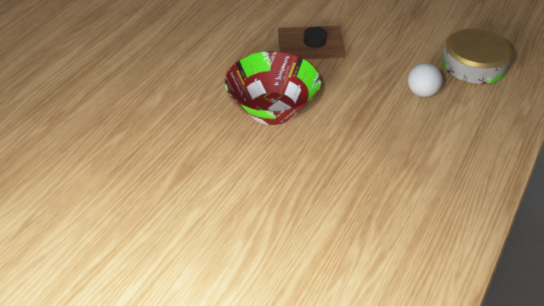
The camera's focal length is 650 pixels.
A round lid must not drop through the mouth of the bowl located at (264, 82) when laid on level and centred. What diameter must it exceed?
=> 11.3 cm.
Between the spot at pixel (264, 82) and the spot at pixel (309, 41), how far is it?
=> 10.2 cm.
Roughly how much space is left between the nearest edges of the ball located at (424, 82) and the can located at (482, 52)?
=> 3.1 cm.
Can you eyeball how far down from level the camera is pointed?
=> 46 degrees.
